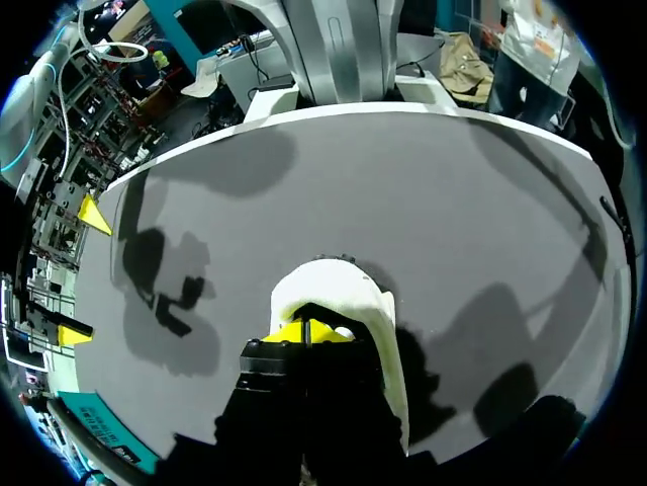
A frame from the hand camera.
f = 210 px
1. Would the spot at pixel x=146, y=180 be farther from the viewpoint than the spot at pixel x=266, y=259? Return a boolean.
True
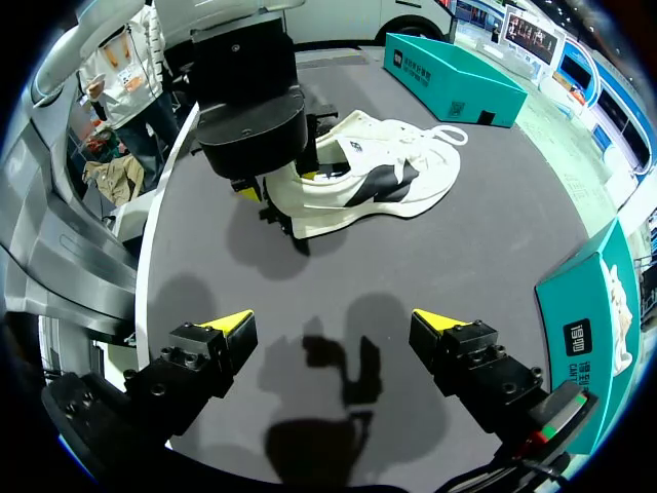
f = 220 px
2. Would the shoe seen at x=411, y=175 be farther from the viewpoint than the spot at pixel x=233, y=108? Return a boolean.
True
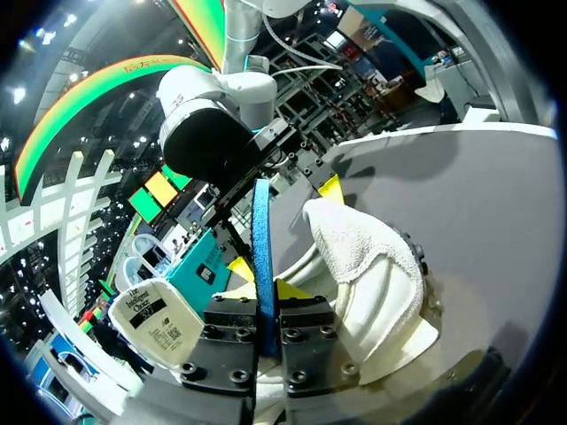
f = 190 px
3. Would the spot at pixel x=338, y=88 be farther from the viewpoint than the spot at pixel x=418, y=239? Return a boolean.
True
